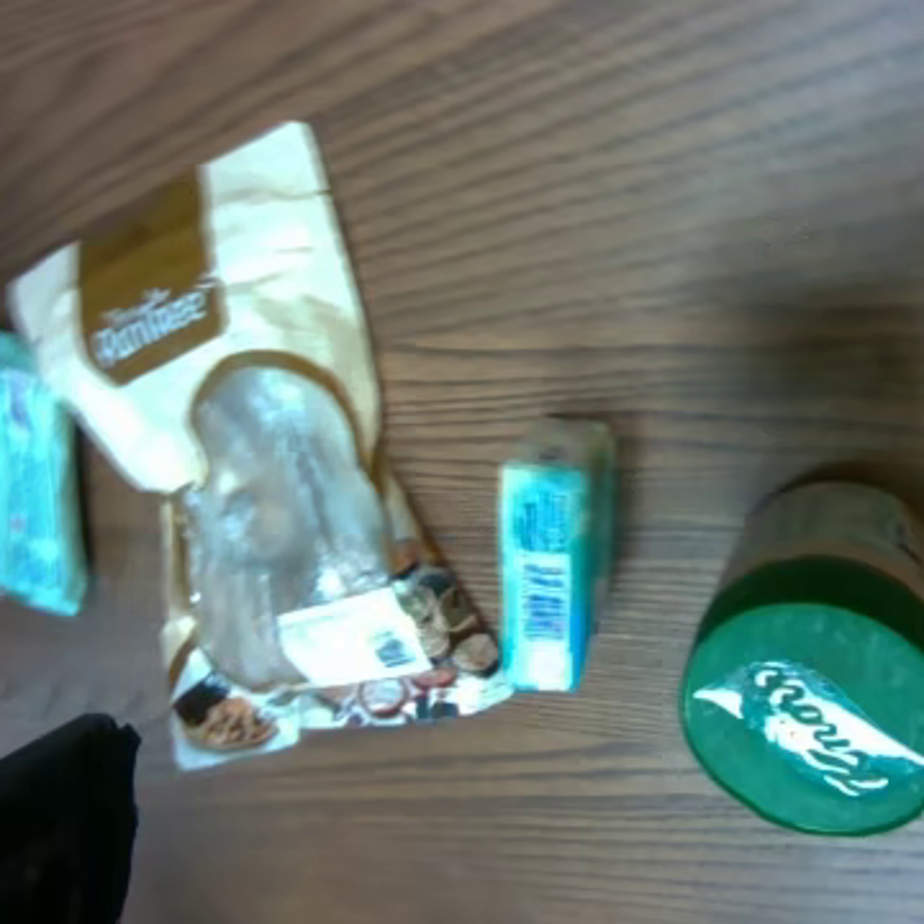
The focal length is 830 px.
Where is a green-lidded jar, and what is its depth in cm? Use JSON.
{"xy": [822, 681], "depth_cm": 18.6}
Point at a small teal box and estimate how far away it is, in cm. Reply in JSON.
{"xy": [560, 465], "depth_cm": 24.1}
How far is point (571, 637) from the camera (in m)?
0.252
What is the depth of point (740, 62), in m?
0.232
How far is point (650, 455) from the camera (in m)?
0.279
